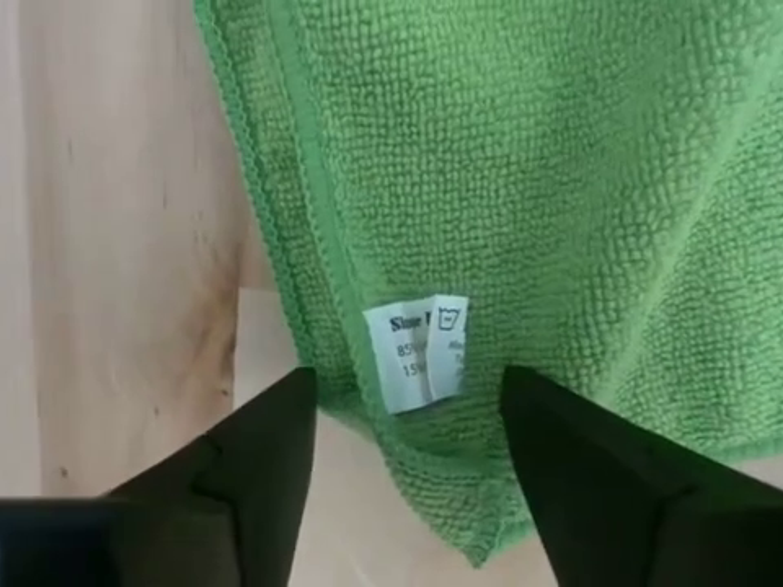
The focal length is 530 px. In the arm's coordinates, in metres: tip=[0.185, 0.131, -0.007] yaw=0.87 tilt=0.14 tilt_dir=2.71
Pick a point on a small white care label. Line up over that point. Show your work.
Small white care label: pixel (418, 354)
Where the gripper would land: (416, 371)
Offset right in the image ~ 0.000 m
Offset up in the image ~ 0.004 m
Image right, in the arm's axes = (cos(yaw), sin(yaw)) = (cos(0.87), sin(0.87)) = (0.645, 0.764)
Image up, in the arm's axes = (-sin(yaw), cos(yaw)) = (-0.764, 0.645)
Move = offset right * image right + offset up * image up = 0.000 * (0.645, 0.764) + 0.004 * (-0.764, 0.645) = (-0.003, 0.003) m
Goal = tip + move = (0.185, 0.131) + (-0.003, 0.003) = (0.182, 0.134) m
Length of the move = sqrt((-0.003)**2 + 0.003**2) = 0.004 m
Lined up before the move (within 0.02 m)? 0.004 < 0.02, so yes
